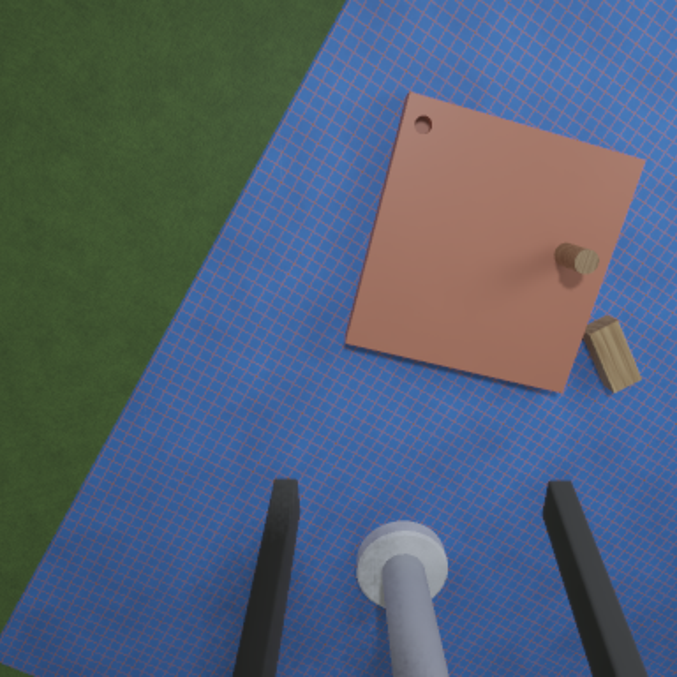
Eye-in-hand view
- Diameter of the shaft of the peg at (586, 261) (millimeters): 20 mm
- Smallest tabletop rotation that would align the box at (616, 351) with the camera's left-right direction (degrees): 62°
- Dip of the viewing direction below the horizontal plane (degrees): 74°
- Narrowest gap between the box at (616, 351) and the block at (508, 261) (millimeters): 5 mm
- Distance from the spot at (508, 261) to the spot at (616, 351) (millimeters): 131 mm
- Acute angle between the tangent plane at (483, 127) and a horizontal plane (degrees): 0°
